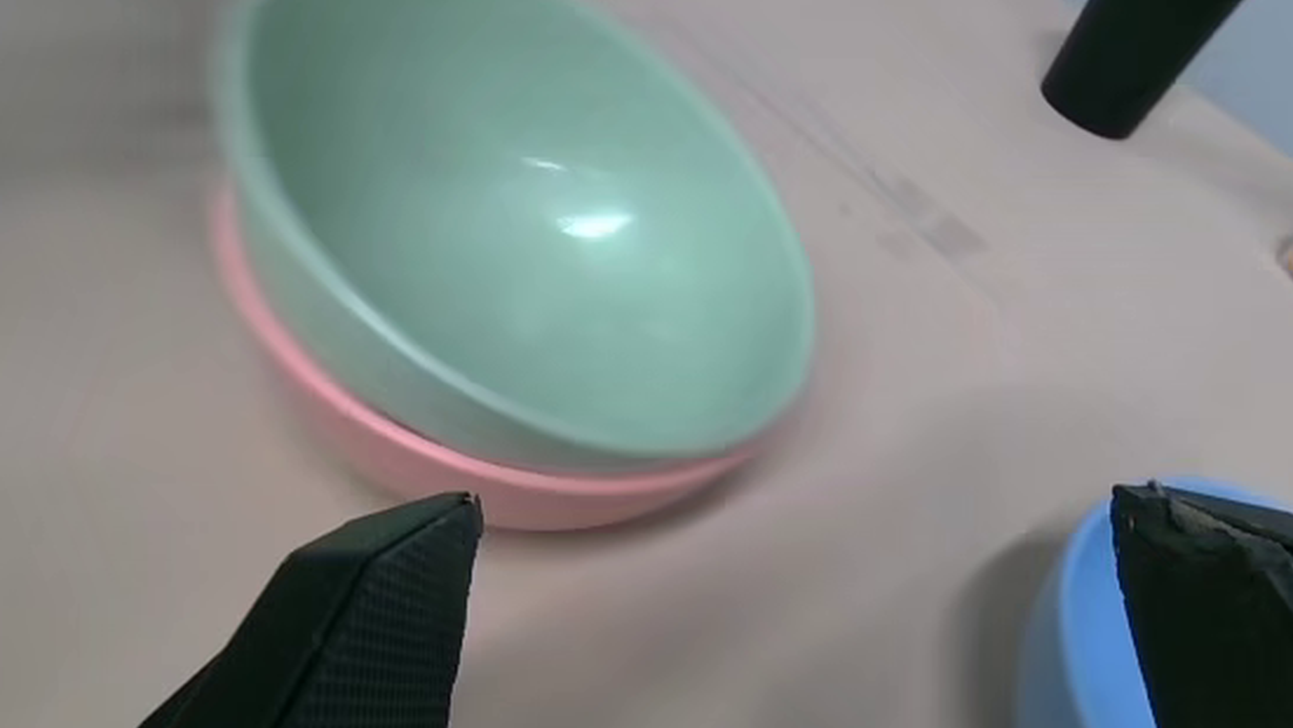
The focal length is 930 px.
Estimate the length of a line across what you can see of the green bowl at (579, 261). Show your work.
Physical span ≈ 13.6 cm
Endpoints: (221, 68), (802, 381)
Span in the image = √((802 − 221)² + (381 − 68)²) = 660 px
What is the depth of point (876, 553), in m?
0.257
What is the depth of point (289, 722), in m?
0.061
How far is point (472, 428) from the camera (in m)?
0.170
